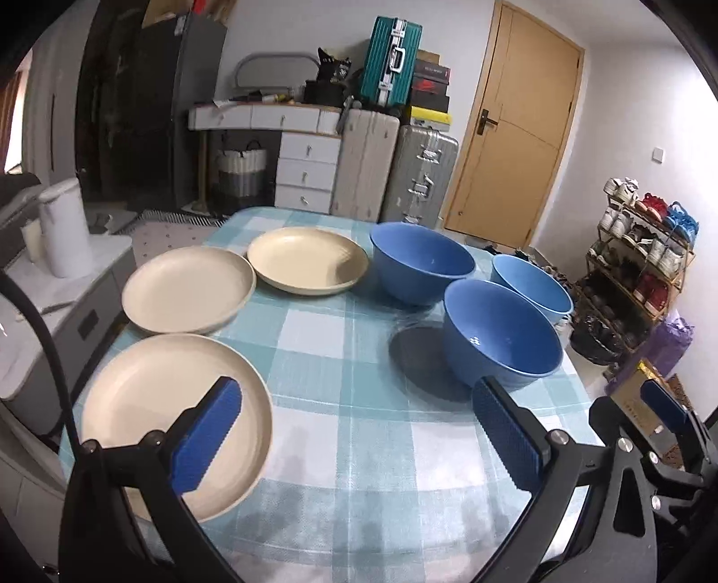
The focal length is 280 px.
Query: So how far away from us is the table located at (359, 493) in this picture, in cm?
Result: 19.1 cm
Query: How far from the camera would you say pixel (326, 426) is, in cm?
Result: 23.9 cm
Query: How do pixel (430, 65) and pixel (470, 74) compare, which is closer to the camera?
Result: Pixel (430, 65)
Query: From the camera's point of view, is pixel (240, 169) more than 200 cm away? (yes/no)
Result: No
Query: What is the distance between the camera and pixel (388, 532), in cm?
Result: 16.3 cm
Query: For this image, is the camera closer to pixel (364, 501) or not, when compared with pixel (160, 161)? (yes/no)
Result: Yes
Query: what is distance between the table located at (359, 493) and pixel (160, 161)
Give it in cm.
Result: 198.8 cm
